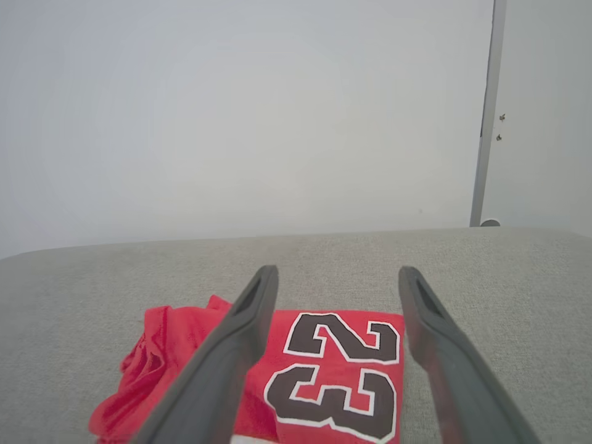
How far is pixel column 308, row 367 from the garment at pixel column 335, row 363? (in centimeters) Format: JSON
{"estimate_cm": 2}

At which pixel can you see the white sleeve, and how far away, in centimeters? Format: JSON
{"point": null, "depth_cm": null}

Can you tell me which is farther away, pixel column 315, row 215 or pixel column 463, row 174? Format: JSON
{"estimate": "pixel column 315, row 215"}

